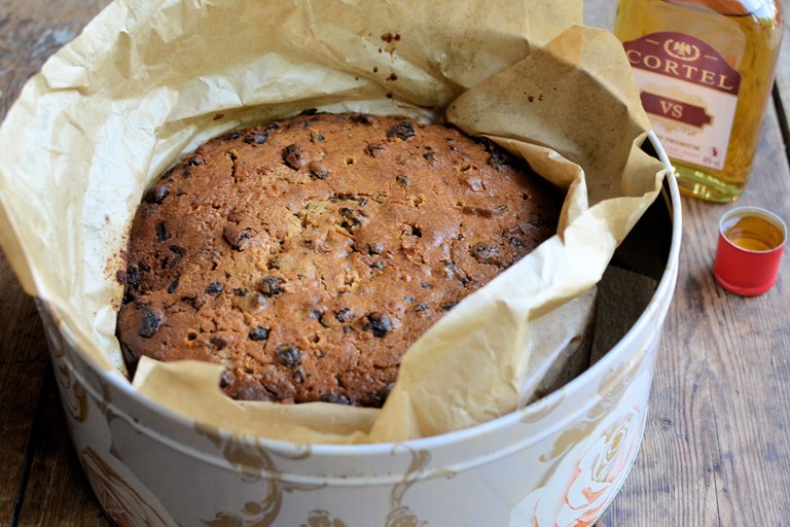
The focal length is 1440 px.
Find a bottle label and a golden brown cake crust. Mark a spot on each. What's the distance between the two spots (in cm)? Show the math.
Bottle label: at (686, 95), depth ≈ 74.6 cm
Golden brown cake crust: at (321, 251), depth ≈ 62.0 cm
Gap in the image plane ≈ 20.0 cm
Depth gap = 74.6 - 62.0 = 12.6 cm
Straight-line distance = √(gap in the image plane² + depth gap²) = √(20.0² + 12.6²) = 23.6 cm
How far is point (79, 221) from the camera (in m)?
0.606
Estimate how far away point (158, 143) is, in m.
0.663
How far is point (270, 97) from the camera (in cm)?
68.2
